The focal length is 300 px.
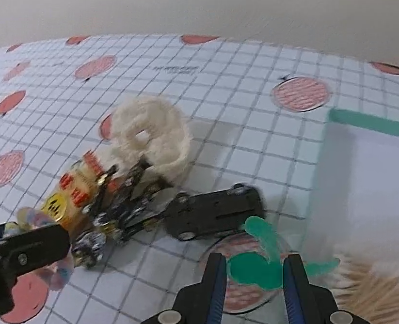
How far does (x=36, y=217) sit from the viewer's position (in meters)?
0.157

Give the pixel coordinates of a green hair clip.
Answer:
(263, 235)

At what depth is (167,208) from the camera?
219mm

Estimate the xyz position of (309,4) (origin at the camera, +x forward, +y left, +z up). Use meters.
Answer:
(0.412, -0.166, 0.260)

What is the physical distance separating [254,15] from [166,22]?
7.22 inches

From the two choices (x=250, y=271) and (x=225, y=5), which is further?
(x=225, y=5)

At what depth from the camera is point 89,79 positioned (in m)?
0.426

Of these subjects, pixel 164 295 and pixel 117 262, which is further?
pixel 117 262

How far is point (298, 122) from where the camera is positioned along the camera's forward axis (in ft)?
0.957

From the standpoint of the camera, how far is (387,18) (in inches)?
14.11

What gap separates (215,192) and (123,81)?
0.255 meters

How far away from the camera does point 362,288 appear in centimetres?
14.8

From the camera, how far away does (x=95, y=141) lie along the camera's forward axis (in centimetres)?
32.4

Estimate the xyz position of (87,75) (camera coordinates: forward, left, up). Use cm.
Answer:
(43.8, 18.1, 13.8)

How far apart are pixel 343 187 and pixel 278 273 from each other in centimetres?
13.7

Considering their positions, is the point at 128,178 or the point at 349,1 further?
the point at 349,1

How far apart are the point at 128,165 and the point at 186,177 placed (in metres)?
0.056

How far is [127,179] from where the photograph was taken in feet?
0.723
